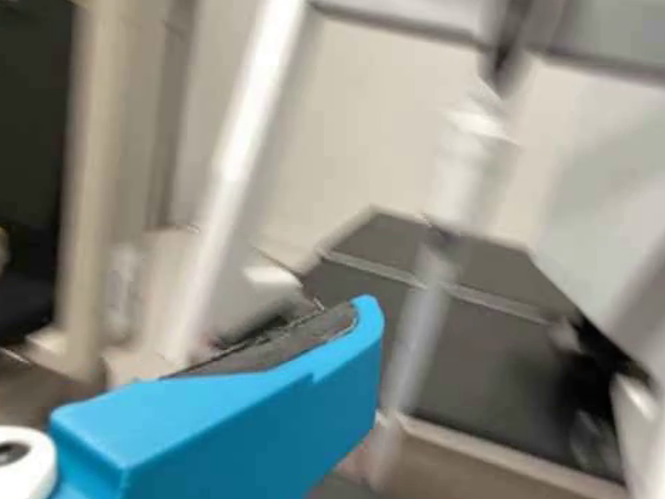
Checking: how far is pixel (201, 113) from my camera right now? 123.4 cm or so.
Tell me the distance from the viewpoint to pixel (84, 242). Roughly 35.0 cm from the viewpoint.
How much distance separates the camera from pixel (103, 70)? I'd estimate 31.3 cm.
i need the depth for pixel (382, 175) 115.3 cm, roughly.
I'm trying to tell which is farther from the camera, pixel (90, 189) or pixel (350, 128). That would be pixel (350, 128).
